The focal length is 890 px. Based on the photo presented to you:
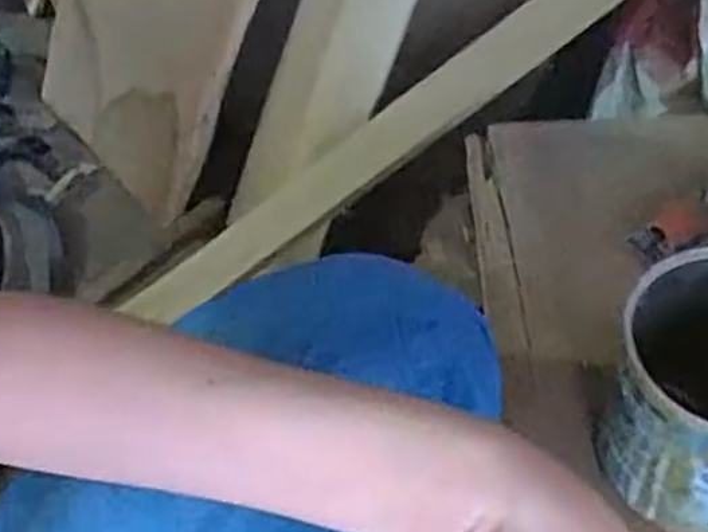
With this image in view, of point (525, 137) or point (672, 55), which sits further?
point (672, 55)

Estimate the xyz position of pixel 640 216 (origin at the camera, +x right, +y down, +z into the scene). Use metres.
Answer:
(0.185, -0.032, 0.567)

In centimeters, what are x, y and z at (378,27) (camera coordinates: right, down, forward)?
(2.3, -22.6, 83.5)

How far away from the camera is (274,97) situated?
3.048ft

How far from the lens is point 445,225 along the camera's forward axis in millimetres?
764

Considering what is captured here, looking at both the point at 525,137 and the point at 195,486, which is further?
the point at 525,137

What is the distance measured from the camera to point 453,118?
75.7 centimetres

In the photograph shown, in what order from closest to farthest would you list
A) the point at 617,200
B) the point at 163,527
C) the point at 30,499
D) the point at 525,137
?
1. the point at 163,527
2. the point at 30,499
3. the point at 617,200
4. the point at 525,137

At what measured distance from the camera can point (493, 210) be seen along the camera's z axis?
23.90 inches

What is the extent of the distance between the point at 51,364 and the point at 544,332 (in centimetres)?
31.5

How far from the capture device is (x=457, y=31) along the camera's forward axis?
2.660 feet

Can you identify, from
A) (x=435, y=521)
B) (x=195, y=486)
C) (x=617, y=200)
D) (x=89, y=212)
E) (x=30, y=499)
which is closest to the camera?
(x=435, y=521)

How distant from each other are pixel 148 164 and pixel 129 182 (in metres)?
0.053

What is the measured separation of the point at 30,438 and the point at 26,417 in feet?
0.038

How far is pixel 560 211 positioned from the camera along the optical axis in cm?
59.2

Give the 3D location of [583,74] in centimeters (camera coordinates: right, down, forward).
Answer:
(19.9, -16.6, 75.8)

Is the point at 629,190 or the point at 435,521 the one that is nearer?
the point at 435,521

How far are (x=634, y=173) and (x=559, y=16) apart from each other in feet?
0.693

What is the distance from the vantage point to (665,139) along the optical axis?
2.002ft

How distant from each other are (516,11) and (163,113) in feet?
1.510

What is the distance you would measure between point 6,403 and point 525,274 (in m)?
0.343

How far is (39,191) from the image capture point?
3.558 ft

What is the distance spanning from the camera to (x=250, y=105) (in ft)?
3.174
